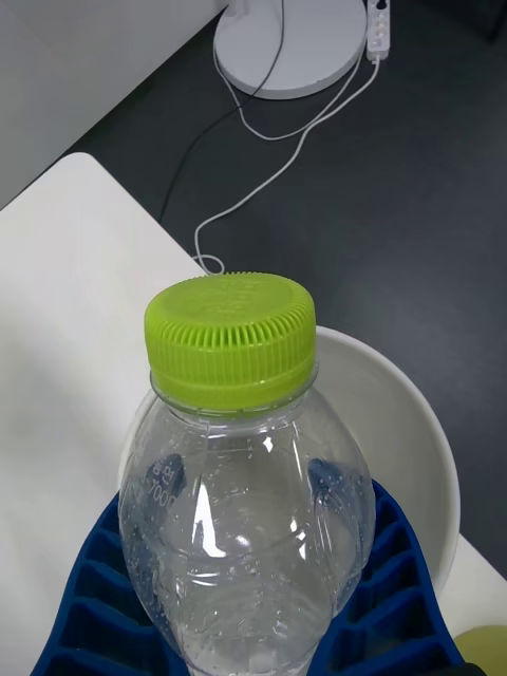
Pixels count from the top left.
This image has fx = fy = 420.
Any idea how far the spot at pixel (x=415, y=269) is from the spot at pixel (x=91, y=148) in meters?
1.30 m
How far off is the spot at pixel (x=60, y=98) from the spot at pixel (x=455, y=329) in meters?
1.53 m
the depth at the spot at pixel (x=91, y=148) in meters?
1.61 m
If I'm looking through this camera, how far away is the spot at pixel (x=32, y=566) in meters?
0.49 m
